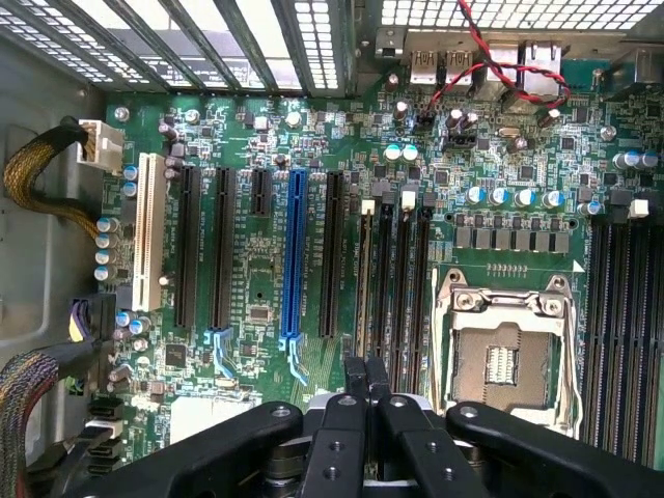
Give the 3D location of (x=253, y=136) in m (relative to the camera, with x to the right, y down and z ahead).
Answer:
(-0.044, -0.066, 0.229)

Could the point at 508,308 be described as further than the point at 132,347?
No

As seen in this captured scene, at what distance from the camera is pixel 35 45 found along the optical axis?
0.587ft

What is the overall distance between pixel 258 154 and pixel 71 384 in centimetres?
15.0

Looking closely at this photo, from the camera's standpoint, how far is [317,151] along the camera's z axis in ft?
0.74

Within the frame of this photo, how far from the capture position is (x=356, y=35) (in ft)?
0.62

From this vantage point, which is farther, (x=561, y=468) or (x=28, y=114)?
(x=28, y=114)

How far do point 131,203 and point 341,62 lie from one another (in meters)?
0.14

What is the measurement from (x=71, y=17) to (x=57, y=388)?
18.5 centimetres

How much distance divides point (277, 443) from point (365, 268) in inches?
5.30

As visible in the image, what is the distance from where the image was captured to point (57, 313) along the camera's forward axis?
0.21m

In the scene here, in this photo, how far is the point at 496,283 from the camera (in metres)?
0.22

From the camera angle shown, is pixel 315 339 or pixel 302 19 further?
pixel 315 339

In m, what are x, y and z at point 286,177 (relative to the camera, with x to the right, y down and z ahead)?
(-0.025, -0.042, 0.228)

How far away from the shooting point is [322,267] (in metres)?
0.22

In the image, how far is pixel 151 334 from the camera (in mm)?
234

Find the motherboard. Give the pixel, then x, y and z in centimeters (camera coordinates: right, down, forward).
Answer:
(259, 291), at (-4.0, 2.1, 23.0)

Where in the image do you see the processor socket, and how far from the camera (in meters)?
[508,363], 0.219 meters

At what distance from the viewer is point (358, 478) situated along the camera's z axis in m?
0.07
